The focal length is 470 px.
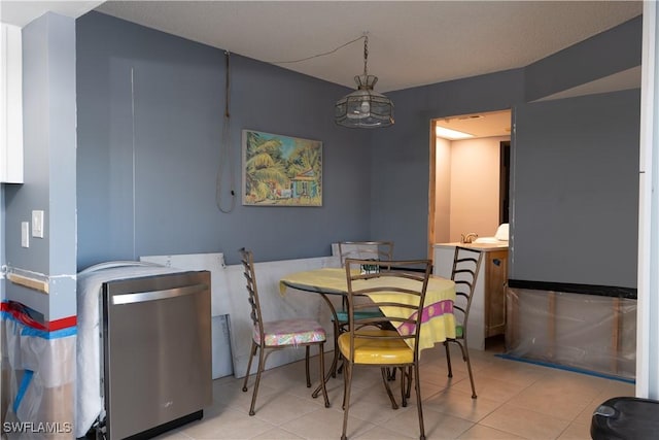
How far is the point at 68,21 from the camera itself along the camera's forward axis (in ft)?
7.30

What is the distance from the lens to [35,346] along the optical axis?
90.5 inches

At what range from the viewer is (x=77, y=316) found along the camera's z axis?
2.40 meters

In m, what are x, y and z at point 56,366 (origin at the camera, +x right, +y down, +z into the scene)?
(-1.29, 0.69, 2.23)

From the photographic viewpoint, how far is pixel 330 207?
4.90 meters

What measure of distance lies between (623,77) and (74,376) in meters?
4.02

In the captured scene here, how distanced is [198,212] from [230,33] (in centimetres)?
137

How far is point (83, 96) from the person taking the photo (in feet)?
10.1

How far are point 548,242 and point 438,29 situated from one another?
81.1 inches

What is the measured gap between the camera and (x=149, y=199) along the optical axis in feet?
11.2

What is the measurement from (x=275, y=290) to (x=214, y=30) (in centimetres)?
208

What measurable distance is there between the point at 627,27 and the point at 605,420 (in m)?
2.94

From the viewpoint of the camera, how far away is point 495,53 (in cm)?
394

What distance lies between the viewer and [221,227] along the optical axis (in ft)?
12.7

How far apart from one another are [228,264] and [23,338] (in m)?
1.70

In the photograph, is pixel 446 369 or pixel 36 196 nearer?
pixel 36 196

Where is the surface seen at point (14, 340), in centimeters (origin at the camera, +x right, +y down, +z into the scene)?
(-161, 62, 243)

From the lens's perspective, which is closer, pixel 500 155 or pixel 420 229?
pixel 420 229

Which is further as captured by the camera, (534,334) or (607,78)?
(534,334)

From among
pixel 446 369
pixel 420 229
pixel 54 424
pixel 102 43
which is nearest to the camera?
pixel 54 424

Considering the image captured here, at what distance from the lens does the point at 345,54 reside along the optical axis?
3953 mm

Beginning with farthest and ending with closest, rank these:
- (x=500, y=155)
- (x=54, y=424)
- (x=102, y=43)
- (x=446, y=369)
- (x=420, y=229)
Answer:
(x=500, y=155)
(x=420, y=229)
(x=446, y=369)
(x=102, y=43)
(x=54, y=424)

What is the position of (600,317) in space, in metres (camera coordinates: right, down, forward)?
(2.20, 0.79, 3.84)
